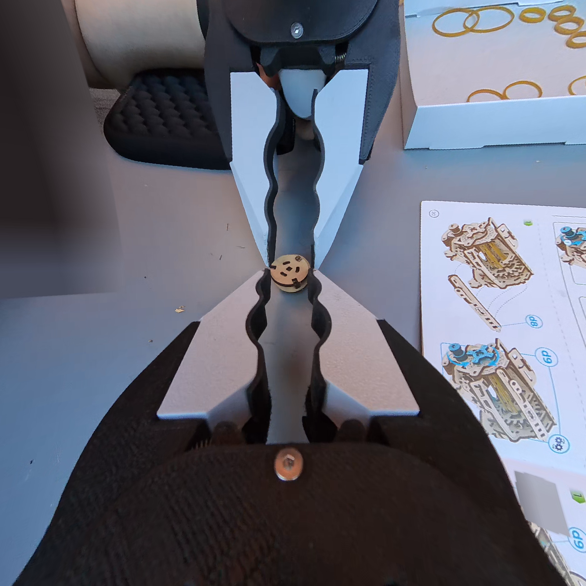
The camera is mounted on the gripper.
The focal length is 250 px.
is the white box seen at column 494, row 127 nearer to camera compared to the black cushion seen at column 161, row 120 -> Yes.
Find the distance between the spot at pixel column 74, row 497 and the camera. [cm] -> 5 cm.
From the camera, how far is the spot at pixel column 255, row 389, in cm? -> 7 cm.
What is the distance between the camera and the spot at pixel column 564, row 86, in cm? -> 20 cm.
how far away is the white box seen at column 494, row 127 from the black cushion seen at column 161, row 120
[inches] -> 11 in.
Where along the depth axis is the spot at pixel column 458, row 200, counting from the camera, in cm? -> 18 cm.
